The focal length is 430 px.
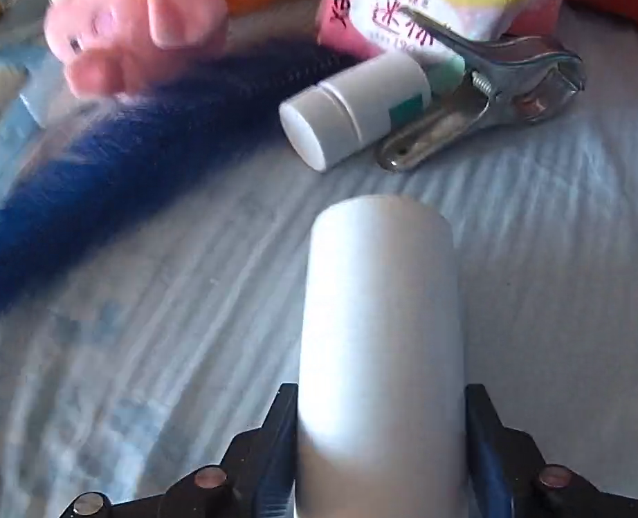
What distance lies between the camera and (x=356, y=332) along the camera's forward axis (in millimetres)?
98

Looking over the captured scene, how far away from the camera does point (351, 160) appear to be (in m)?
0.181

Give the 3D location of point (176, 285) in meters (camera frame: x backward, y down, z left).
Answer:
(-0.165, 0.010, 0.057)

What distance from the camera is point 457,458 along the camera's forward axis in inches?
3.41

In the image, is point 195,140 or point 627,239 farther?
point 195,140

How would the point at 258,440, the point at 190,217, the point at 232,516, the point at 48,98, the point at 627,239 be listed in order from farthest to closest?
1. the point at 48,98
2. the point at 190,217
3. the point at 627,239
4. the point at 258,440
5. the point at 232,516

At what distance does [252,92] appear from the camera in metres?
0.193

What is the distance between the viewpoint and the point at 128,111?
0.191 metres

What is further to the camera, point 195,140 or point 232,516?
point 195,140

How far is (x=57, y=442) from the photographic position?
0.455 ft

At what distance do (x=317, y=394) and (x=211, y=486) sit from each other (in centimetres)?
3.4

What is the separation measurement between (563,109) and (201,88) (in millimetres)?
179

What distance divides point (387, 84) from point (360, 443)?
0.138 metres

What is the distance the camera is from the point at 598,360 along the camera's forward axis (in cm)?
12.0

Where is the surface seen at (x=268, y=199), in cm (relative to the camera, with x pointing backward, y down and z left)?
(-17.8, -2.5, 2.1)

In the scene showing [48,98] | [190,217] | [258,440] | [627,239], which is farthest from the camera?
[48,98]

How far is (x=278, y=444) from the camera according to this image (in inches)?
3.49

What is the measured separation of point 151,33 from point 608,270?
227mm

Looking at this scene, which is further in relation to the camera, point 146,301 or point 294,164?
point 294,164

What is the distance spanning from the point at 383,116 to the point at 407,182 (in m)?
0.029

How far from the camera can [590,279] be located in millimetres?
135

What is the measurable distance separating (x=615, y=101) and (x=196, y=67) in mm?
220

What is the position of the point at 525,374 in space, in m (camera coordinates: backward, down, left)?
(-0.124, 0.037, -0.066)
